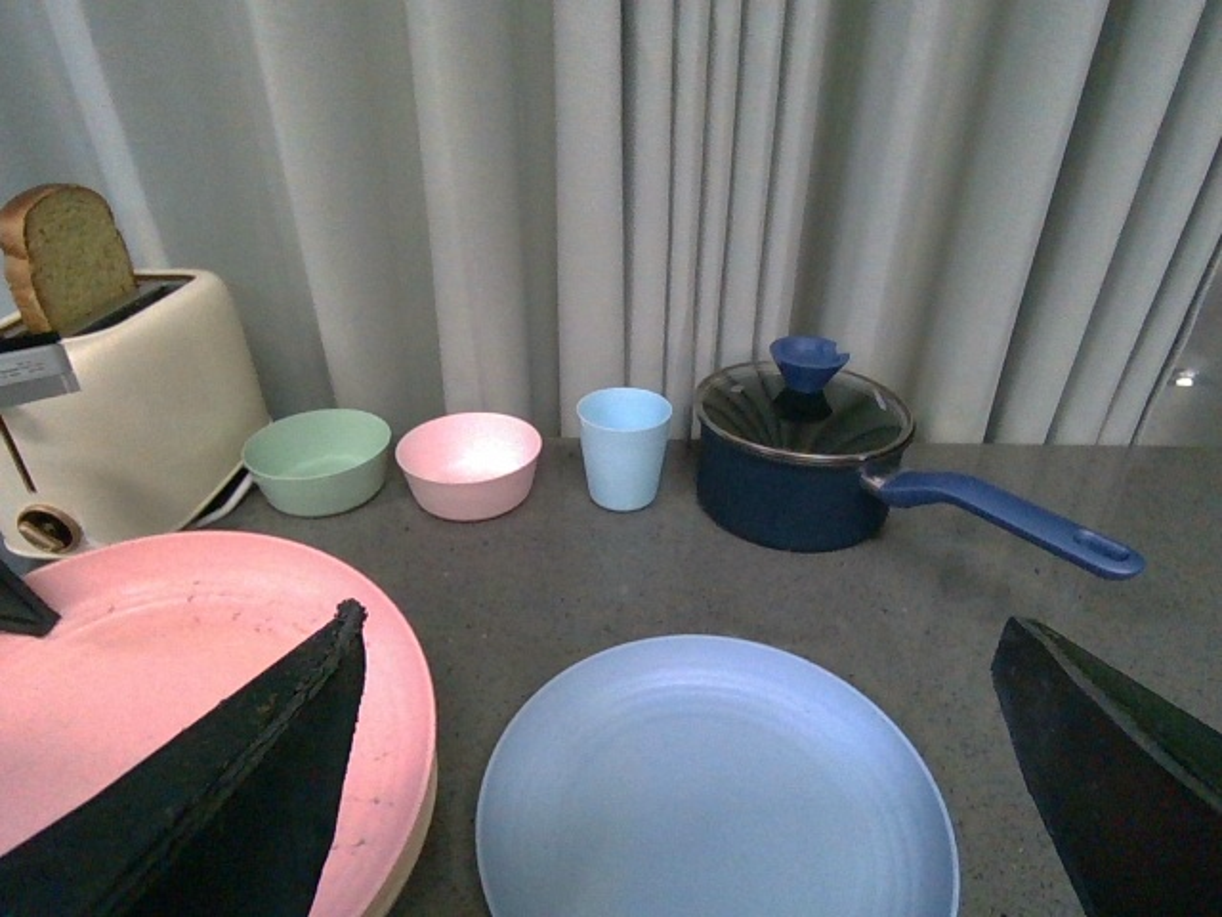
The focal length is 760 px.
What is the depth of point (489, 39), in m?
0.556
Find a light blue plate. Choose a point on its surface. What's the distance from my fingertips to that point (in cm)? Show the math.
Where the fingertips would meet: pixel (671, 639), depth ≈ 10.0 cm
Light blue plate: pixel (680, 774), depth ≈ 39.5 cm
Forward = object depth − fingertip depth = 39.5 − 10.0 = 29.5 cm
Right of the fingertips ≈ 2.8 cm
Down from the fingertips ≈ 13.7 cm
Distance = √(forward² + right² + down²) = √(29.5² + 2.8² + 13.7²) = 32.6 cm
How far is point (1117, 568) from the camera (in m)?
0.407
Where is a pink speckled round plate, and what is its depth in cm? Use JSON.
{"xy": [180, 616], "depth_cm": 39.2}
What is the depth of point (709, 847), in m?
0.360
